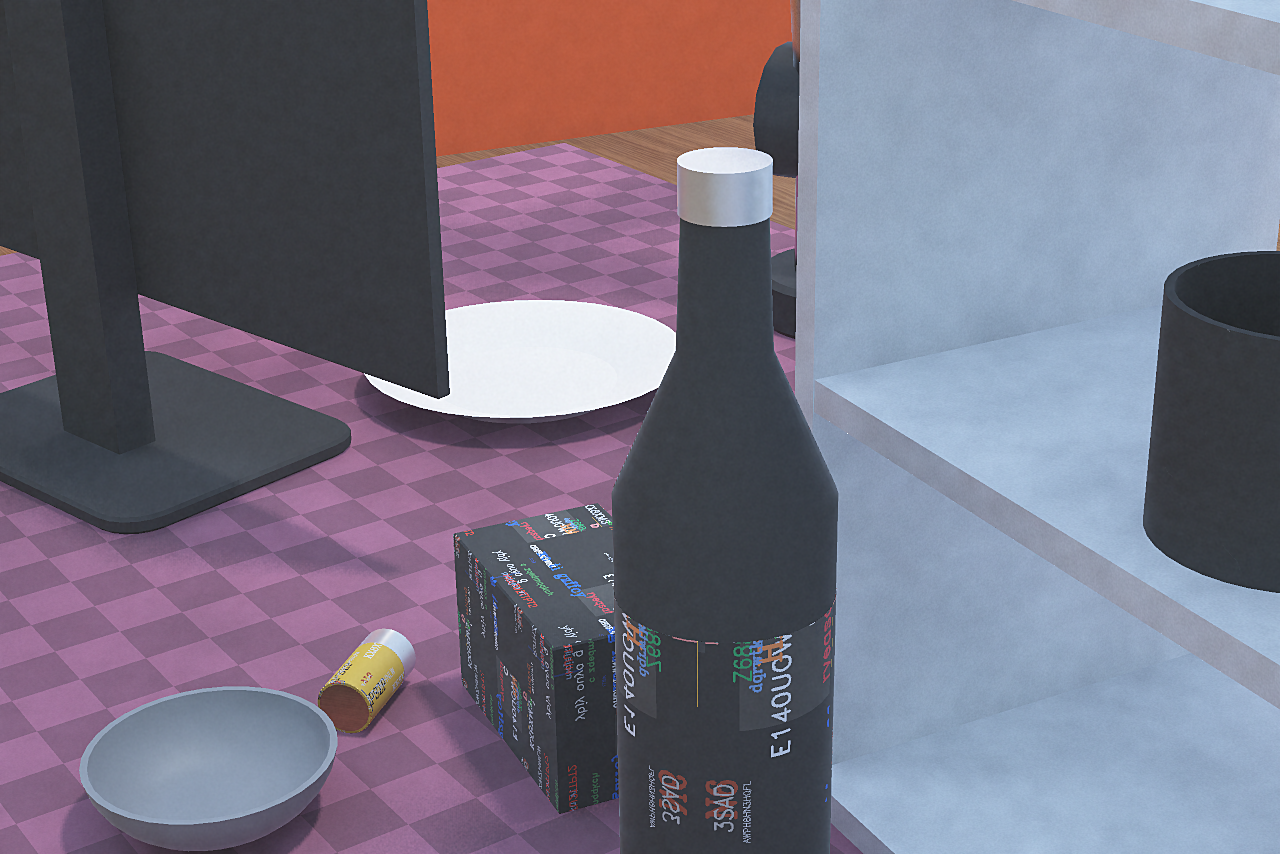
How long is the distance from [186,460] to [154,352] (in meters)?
0.180

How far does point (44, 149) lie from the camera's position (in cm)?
110.3

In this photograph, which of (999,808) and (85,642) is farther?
(85,642)

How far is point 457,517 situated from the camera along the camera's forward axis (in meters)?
1.091

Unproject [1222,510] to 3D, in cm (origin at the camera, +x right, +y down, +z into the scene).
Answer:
(17.3, 2.5, 60.1)

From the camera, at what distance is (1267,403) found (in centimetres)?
58.1

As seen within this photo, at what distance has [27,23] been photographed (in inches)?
42.36

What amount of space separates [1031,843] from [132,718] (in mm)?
374

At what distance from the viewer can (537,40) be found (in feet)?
15.023

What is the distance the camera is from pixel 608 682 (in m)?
0.817

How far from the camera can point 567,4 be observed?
4.578m

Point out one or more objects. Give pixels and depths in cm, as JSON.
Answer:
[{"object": "plate", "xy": [544, 360], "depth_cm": 129.1}, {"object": "bottle", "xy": [724, 559], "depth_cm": 64.4}]

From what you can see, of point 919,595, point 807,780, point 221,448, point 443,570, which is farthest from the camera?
point 221,448

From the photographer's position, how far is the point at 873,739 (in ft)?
2.767

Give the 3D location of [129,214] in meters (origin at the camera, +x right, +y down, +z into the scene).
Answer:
(-0.282, -0.117, 1.116)

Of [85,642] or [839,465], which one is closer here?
[839,465]

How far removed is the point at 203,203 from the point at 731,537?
52.0cm

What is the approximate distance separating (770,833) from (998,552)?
203mm
